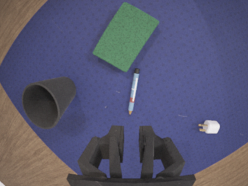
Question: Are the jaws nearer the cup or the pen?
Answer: the pen

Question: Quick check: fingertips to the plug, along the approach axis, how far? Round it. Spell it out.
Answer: ten centimetres

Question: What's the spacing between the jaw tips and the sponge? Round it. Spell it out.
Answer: fifteen centimetres

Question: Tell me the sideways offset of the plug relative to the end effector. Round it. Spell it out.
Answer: seventeen centimetres right

